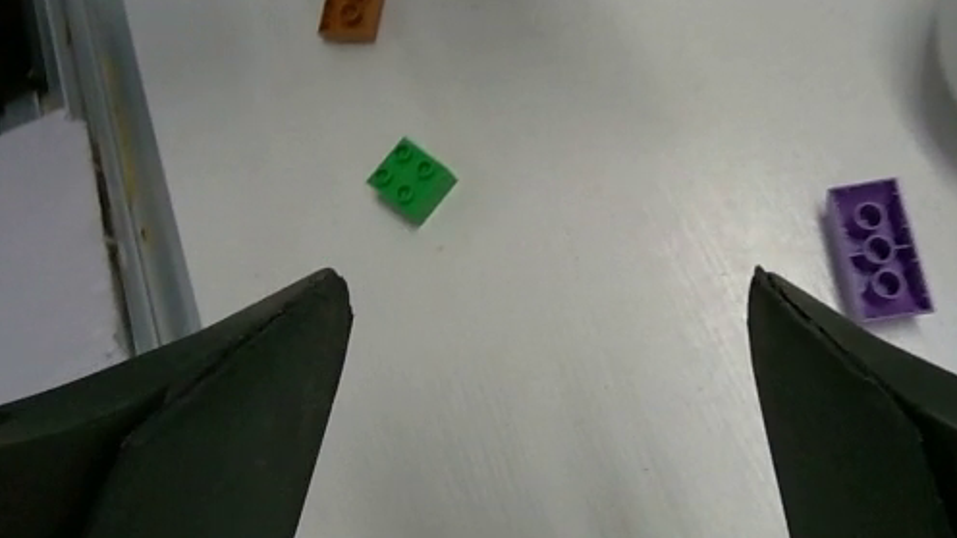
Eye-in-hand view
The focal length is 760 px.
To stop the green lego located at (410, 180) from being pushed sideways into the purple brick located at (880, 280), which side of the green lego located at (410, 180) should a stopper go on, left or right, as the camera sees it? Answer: right
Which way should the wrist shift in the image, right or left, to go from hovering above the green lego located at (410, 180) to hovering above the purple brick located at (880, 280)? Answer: right
